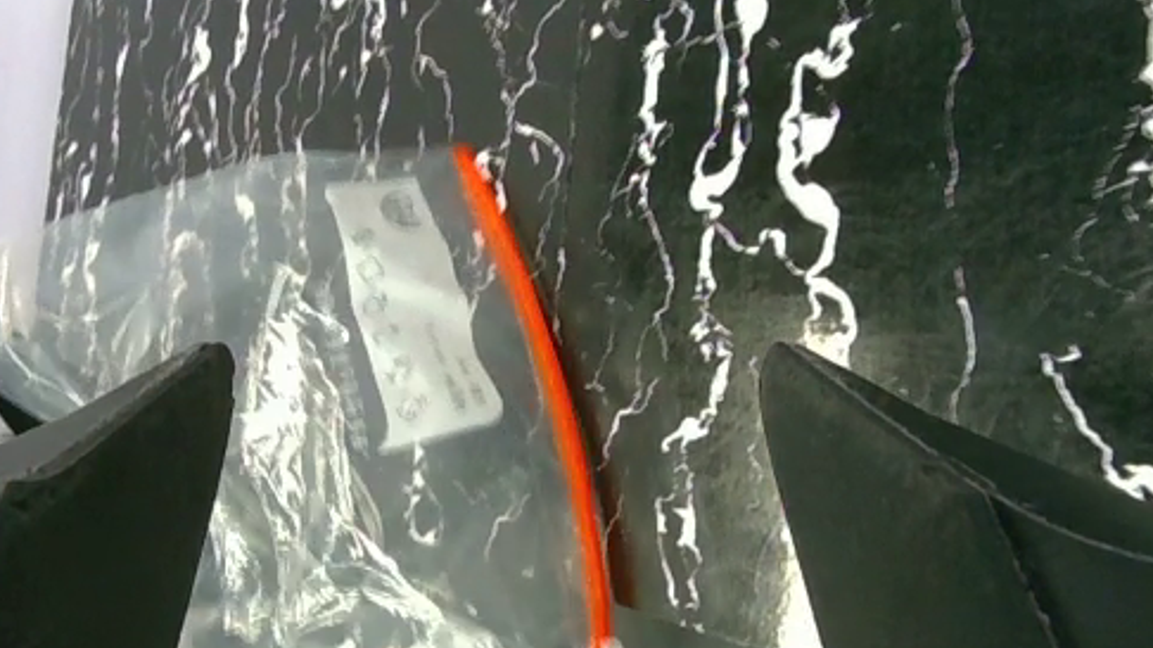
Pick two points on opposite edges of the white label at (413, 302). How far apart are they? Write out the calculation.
True size: about 14.4 cm
Endpoints: (387, 180), (443, 435)
Size in the image = sqrt((443 - 387)^2 + (435 - 180)^2) = 261 px
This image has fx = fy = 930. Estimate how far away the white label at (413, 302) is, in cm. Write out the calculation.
Distance = focal length * true size / size in the image = 930 * 14.4 / 261 = 51.3 cm
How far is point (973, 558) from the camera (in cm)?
8.2
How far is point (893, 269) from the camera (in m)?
0.338
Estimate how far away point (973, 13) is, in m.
0.329
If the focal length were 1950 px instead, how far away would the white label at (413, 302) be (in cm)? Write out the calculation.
Distance = focal length * true size / size in the image = 1950 * 14.4 / 261 = 107.6 cm
